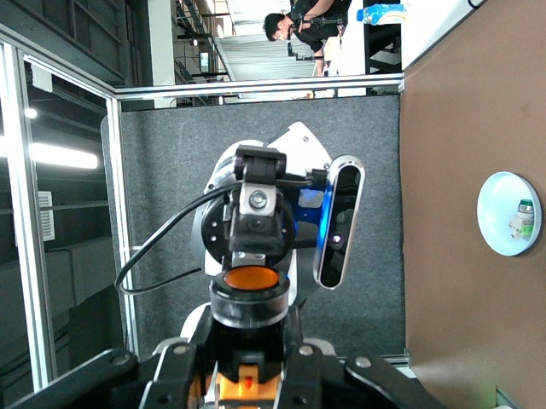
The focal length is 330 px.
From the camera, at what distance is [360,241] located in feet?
4.64

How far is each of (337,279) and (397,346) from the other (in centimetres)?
138.3

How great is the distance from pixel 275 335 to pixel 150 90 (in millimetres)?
1383

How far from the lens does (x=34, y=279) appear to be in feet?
2.81

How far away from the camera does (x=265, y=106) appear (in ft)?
4.61

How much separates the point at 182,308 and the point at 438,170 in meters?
1.18

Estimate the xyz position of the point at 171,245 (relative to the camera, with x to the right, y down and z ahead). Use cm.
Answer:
(-46.0, 17.8, 147.2)

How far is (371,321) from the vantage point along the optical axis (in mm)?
1429

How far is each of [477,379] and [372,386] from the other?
102.3cm

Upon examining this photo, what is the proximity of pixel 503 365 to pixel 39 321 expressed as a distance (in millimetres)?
1156

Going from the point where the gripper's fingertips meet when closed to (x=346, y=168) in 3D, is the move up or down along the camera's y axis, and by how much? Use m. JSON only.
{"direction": "up", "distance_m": 0.085}

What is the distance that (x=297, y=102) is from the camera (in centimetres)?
139.5

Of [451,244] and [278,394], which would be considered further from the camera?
[451,244]

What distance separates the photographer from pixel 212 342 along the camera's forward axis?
13.5 centimetres

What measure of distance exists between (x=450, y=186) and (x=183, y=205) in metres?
1.04

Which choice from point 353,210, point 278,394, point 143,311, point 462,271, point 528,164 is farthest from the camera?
point 143,311

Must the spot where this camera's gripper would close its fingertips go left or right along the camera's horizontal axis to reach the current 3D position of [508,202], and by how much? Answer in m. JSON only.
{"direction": "right", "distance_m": 0.517}

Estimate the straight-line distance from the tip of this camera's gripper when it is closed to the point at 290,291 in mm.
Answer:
129

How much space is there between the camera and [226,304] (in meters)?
0.14

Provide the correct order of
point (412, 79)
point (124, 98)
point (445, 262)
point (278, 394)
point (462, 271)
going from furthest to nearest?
point (124, 98) → point (412, 79) → point (445, 262) → point (462, 271) → point (278, 394)

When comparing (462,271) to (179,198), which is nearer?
(462,271)

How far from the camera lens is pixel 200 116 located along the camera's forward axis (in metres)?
1.43

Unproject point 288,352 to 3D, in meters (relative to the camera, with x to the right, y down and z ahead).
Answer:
(0.005, 0.053, 0.118)

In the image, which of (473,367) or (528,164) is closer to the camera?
(528,164)

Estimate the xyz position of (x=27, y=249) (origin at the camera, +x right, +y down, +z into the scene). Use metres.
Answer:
(-0.649, 0.113, 0.858)

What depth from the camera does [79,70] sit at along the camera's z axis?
3.677 ft

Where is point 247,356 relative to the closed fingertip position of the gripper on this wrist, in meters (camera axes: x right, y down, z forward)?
(-0.001, 0.005, -0.024)
